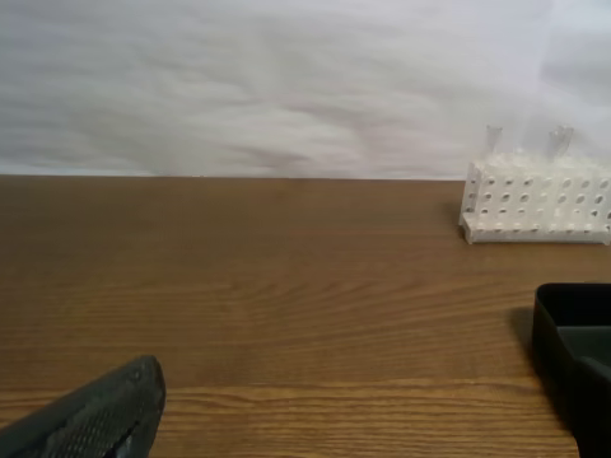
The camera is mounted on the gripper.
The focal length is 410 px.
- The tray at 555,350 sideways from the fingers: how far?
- right 137 mm
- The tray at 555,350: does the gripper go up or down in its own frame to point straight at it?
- down
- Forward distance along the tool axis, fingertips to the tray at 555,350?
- 164 mm
